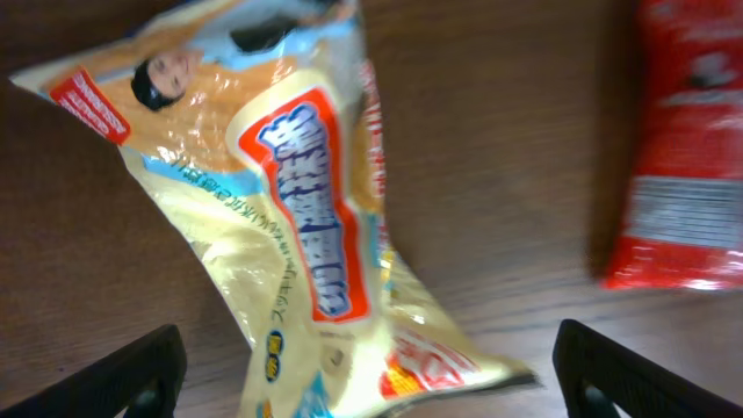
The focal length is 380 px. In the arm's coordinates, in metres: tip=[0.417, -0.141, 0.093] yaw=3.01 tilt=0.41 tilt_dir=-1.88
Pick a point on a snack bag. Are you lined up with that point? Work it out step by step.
Snack bag: at (230, 99)
Where the gripper would land: (361, 302)
Error right in the image ≈ -0.048 m
Error up in the image ≈ 0.070 m
Image right, in the arm's axes = (cos(yaw), sin(yaw)) = (cos(3.01), sin(3.01)) = (-0.991, 0.131)
Image up, in the arm's axes = (-sin(yaw), cos(yaw)) = (-0.131, -0.991)
Move = error right × image right + error up × image up = -0.048 × (-0.991, 0.131) + 0.070 × (-0.131, -0.991) = (0.038, -0.076) m
New position = tip + move = (0.417, -0.141) + (0.038, -0.076) = (0.455, -0.217) m
Distance to move = √(0.038² + (-0.076)²) = 0.085 m
Lined up (within 0.02 m)? 0.085 ≥ 0.02, so no
